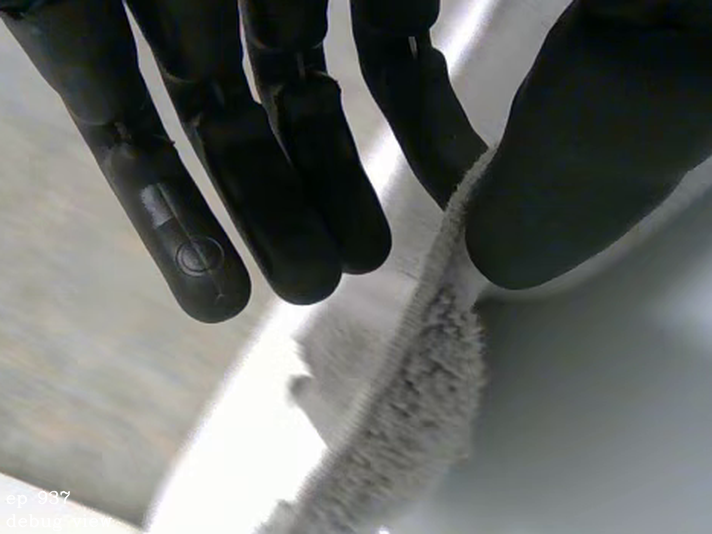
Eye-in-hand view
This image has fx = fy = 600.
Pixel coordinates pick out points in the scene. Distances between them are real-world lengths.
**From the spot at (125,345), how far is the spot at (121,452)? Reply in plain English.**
roughly 113 millimeters

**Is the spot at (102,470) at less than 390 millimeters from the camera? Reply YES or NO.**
NO.

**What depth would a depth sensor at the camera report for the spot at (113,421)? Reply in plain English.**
Maybe 599 millimeters.

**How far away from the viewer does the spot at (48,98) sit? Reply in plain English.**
550 millimeters, roughly.

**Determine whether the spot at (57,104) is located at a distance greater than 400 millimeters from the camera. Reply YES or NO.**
YES.

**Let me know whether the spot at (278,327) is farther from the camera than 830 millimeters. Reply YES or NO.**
NO.

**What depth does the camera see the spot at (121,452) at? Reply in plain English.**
The camera is 605 millimeters from the spot at (121,452).

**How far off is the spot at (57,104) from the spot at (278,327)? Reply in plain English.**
I'd say 283 millimeters.

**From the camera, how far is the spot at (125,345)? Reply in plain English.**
Approximately 594 millimeters.

